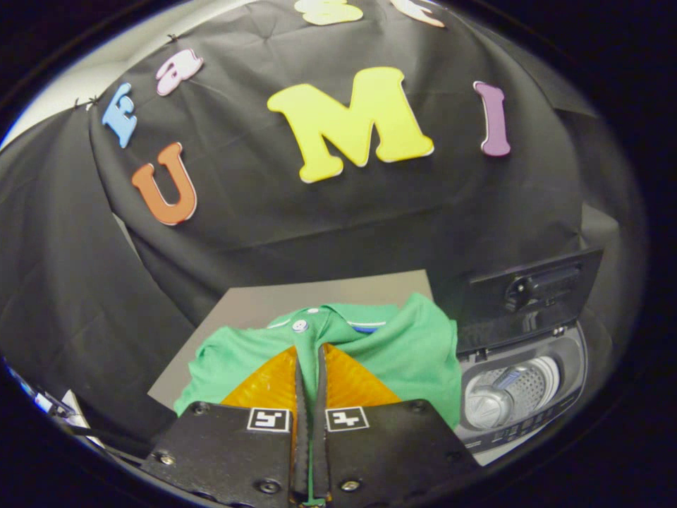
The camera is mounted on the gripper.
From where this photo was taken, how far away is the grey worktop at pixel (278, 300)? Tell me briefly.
Close to 33.5cm.
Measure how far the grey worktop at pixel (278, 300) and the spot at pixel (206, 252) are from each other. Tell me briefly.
That's roughly 55.8cm.
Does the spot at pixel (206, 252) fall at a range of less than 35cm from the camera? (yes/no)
no
